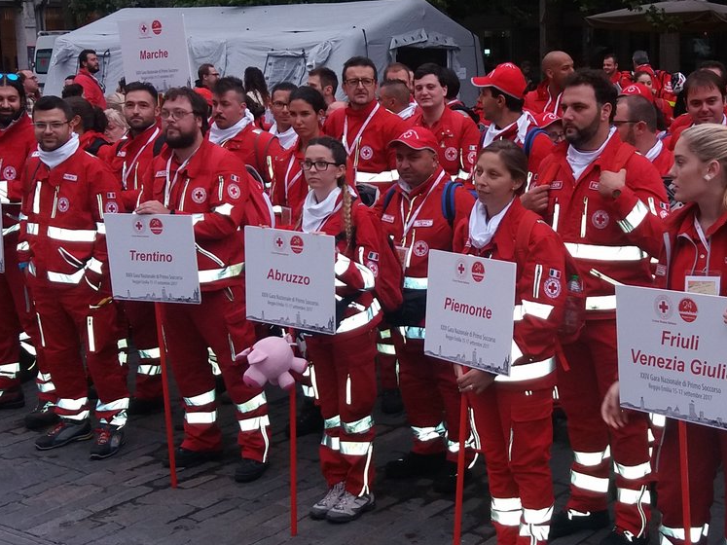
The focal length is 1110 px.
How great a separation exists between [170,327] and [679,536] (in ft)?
12.6

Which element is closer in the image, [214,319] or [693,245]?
[693,245]

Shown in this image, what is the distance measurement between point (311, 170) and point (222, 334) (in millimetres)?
1407

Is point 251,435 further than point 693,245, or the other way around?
point 251,435

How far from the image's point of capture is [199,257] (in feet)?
23.6

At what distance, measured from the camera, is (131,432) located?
839 cm

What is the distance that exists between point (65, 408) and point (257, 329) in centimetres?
146

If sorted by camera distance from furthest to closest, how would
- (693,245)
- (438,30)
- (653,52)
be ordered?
(653,52), (438,30), (693,245)

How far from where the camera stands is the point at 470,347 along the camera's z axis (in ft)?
17.0

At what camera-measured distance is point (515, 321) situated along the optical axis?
5214mm

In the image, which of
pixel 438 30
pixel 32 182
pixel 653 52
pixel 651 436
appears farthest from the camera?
pixel 653 52

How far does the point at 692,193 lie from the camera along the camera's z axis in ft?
14.7

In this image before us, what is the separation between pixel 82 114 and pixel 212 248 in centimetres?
271

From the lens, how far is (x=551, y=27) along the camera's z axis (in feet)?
86.0

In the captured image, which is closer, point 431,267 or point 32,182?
point 431,267

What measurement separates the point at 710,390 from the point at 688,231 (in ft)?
2.66

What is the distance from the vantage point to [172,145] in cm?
738

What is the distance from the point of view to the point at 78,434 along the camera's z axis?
8.17m

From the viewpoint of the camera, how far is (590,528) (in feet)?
20.2

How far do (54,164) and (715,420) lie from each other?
5264mm

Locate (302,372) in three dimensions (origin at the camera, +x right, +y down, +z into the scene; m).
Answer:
(-0.34, 0.57, 6.40)

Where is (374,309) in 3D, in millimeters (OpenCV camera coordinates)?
(67, 219, 6513)

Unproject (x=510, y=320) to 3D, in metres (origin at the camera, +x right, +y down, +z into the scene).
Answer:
(0.67, 0.22, 4.99)
